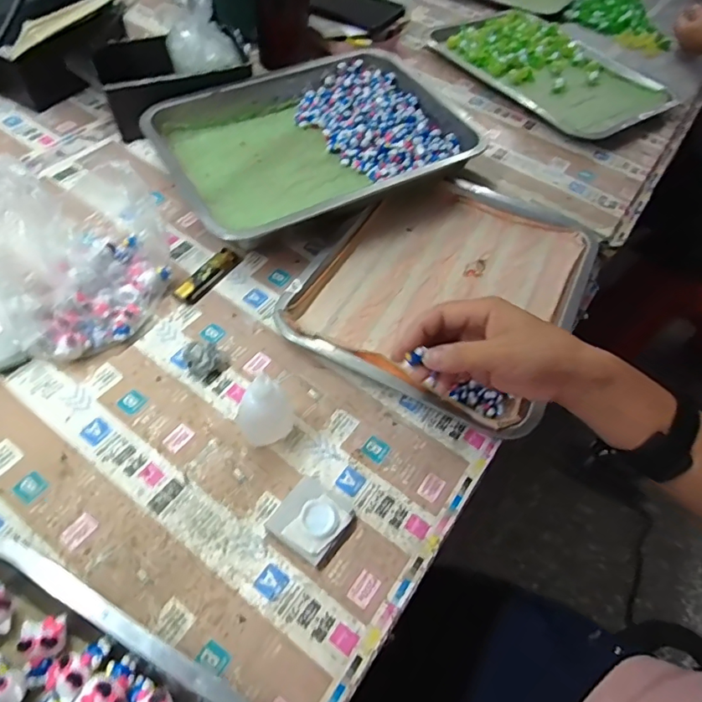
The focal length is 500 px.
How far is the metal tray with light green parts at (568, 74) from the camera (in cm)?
75.9
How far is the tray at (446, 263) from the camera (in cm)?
53.3
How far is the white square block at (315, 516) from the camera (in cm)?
38.4
